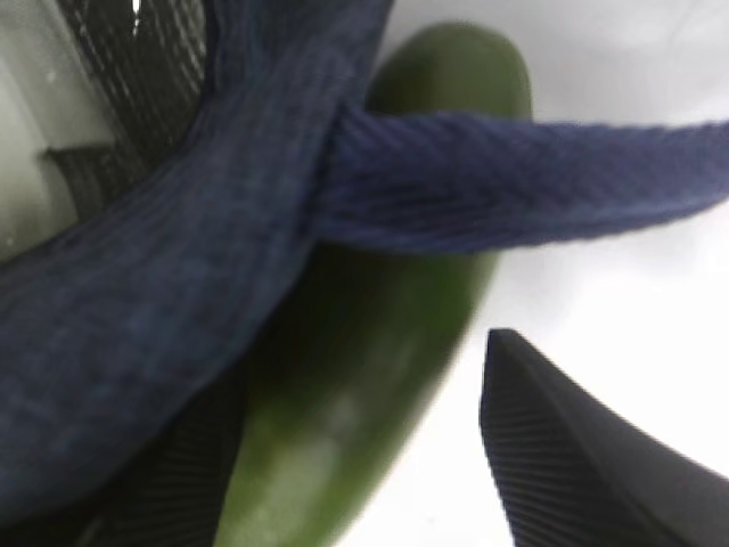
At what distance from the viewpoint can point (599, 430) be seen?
81 millimetres

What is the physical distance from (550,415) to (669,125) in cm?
8.0

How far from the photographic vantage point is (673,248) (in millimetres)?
135

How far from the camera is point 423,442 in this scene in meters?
0.166

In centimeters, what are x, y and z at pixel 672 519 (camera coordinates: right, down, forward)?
(3.2, 2.8, 6.0)

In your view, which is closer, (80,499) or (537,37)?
(80,499)

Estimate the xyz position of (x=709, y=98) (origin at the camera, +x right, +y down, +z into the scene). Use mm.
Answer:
(76, -34, 126)

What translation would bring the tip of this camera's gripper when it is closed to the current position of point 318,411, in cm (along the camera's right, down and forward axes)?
(-1.0, 1.0, 0.4)

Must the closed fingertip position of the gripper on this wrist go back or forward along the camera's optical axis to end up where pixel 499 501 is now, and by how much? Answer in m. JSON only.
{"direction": "forward", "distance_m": 0.043}

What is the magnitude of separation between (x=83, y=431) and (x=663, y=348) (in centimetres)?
13.0

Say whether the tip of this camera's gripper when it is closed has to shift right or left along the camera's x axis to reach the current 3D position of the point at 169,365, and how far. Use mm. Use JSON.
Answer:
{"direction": "left", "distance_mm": 34}

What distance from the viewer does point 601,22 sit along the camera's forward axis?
5.01 inches

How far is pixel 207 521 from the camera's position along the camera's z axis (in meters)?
0.097

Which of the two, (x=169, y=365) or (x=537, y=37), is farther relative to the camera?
(x=537, y=37)

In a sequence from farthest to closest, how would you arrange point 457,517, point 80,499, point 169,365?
point 457,517
point 169,365
point 80,499

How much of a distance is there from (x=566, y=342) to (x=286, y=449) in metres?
0.076

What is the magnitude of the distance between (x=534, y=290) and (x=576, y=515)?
7.7 centimetres

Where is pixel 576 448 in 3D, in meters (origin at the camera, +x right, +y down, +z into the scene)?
(0.029, 0.027, 0.077)

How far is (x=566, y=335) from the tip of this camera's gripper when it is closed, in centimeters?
5.9

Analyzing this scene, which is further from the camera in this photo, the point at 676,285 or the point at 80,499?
the point at 676,285

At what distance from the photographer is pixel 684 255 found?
135 mm

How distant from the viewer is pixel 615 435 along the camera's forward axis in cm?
8.0

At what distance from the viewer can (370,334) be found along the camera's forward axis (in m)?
0.125

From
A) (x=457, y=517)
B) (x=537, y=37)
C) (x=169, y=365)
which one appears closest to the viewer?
(x=169, y=365)

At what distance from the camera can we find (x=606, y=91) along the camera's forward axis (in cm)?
13.1

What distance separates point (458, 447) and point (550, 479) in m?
0.082

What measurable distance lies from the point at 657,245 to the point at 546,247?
2.5 cm
